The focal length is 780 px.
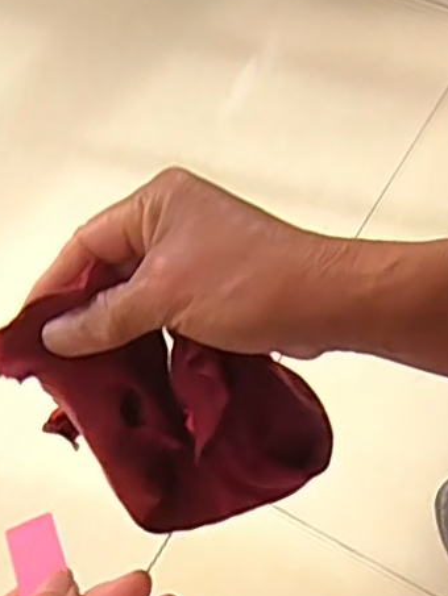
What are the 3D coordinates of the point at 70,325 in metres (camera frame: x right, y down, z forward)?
(-0.064, 0.011, 0.338)

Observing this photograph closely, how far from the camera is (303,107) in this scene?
3.588ft

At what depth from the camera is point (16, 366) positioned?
33.8 centimetres

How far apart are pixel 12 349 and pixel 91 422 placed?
50 millimetres

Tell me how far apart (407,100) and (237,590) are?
0.67 meters

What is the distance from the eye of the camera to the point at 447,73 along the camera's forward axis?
1.04 metres

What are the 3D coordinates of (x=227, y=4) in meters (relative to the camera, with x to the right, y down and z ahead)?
(0.005, -0.449, 1.172)

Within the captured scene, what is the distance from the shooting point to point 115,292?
33.5 centimetres

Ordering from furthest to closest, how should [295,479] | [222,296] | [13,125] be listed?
[13,125], [295,479], [222,296]

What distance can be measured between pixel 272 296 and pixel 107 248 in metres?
0.08

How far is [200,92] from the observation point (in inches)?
43.25

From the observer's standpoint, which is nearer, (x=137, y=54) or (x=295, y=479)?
(x=295, y=479)

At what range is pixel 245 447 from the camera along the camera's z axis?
1.268ft

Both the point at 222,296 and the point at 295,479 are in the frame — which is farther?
the point at 295,479

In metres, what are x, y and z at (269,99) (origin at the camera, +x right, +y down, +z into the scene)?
(0.065, -0.285, 1.097)

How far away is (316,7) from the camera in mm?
1142

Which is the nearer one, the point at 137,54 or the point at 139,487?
the point at 139,487

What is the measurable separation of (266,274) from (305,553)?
551 millimetres

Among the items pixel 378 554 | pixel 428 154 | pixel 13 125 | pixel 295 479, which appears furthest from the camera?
pixel 13 125

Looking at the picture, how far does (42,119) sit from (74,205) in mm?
167

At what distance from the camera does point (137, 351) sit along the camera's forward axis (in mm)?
348

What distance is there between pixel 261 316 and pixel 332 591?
546mm

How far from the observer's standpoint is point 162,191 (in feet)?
1.09
